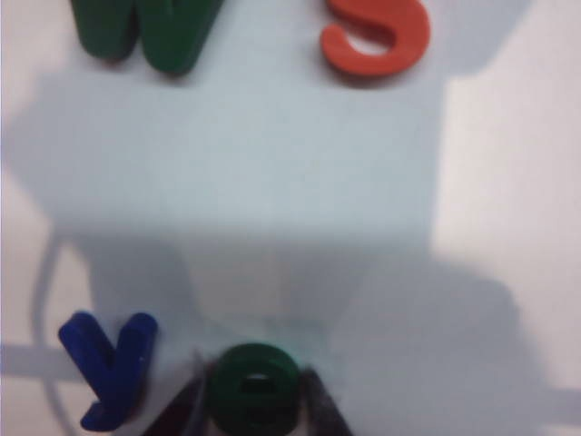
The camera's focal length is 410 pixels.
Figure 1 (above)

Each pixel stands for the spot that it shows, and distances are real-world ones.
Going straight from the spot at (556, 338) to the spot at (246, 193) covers 0.077m.
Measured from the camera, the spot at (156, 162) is 0.089m away.
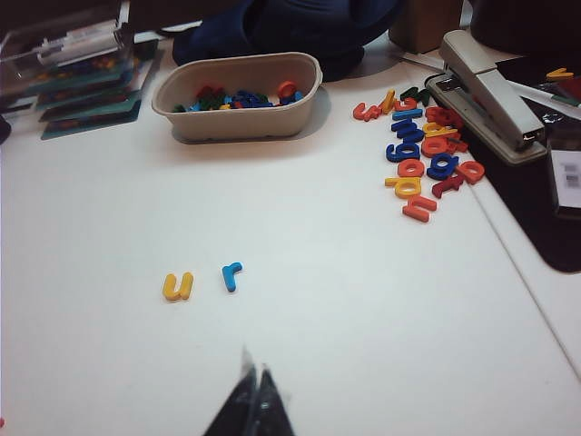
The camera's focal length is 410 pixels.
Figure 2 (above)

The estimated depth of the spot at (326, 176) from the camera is 0.412m.
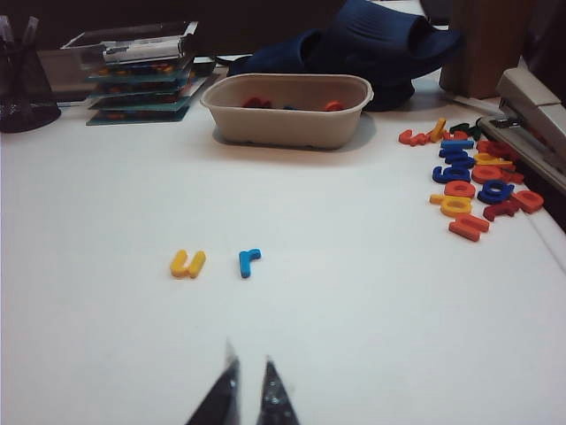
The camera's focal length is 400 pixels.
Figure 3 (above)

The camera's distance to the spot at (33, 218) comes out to 0.370m.
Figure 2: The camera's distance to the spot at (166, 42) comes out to 0.679m.
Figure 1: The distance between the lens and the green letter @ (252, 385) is 0.095m.
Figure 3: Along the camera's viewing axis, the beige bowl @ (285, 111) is 0.407m out.
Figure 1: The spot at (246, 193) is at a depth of 0.089m.
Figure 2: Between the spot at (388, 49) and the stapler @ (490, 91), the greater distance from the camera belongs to the spot at (388, 49).
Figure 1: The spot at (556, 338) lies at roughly 0.093m from the camera.
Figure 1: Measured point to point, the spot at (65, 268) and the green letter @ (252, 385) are 0.053m apart.
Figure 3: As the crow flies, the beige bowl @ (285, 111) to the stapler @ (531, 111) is 0.231m.
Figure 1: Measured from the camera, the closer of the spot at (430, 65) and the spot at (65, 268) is the spot at (430, 65).
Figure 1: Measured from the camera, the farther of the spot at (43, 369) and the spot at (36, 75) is the spot at (43, 369).
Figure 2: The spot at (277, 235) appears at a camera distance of 0.370m.
